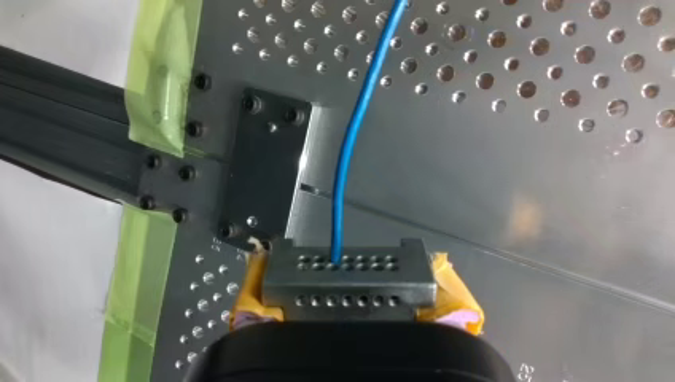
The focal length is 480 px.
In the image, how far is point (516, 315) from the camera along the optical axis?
0.798 feet

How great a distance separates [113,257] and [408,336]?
1.085 ft

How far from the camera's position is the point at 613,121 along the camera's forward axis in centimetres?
21.7

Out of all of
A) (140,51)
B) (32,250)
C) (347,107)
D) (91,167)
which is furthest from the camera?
(32,250)

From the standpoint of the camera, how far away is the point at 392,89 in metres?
0.26

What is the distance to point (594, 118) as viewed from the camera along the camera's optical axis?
22.0 cm

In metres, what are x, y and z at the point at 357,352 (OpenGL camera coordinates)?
(0.003, -0.024, -0.078)

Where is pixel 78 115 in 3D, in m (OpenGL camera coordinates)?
(-0.202, 0.069, -0.373)

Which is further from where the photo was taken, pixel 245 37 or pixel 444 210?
pixel 245 37

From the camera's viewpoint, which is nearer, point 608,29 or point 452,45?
point 608,29

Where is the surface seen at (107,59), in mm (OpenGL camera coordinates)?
(-160, 100, -332)

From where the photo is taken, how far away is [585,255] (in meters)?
0.23

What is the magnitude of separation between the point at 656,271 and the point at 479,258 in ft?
0.25

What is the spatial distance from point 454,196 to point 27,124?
357 mm

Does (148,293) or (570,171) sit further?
(148,293)

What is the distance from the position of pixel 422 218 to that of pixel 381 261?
144mm

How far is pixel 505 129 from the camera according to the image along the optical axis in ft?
0.78

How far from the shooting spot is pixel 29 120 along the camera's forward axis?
1.305ft

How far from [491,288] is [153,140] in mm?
237

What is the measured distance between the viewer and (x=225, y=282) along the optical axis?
317mm

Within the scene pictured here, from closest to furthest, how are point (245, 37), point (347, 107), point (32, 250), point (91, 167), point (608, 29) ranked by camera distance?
point (608, 29) < point (347, 107) < point (245, 37) < point (91, 167) < point (32, 250)

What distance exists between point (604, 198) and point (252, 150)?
192mm

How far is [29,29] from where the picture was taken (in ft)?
1.22
